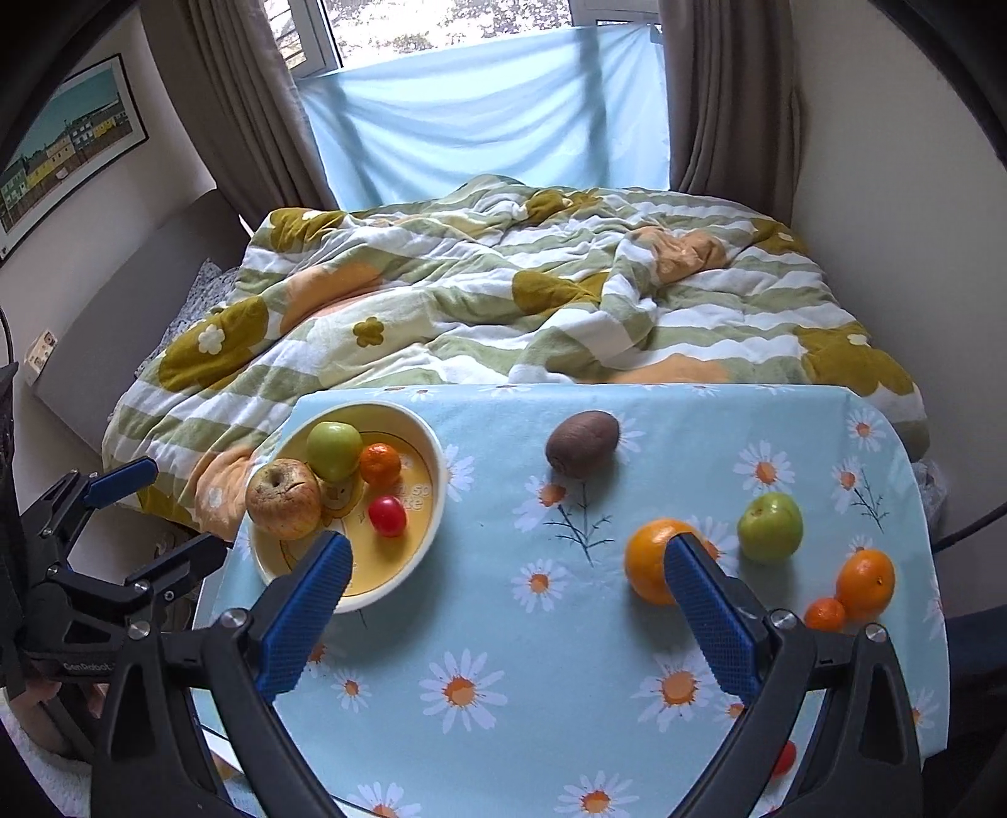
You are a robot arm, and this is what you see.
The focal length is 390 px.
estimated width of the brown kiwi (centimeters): 5
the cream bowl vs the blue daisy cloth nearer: blue daisy cloth
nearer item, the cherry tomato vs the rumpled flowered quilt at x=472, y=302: cherry tomato
